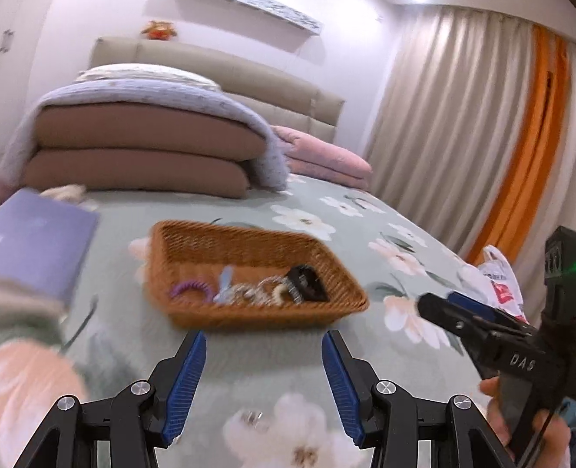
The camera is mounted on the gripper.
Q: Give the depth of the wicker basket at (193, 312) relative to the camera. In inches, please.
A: 9.3 inches
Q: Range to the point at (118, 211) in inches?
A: 18.7 inches
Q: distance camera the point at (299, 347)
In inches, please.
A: 12.6 inches
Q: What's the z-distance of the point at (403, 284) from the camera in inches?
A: 24.0 inches
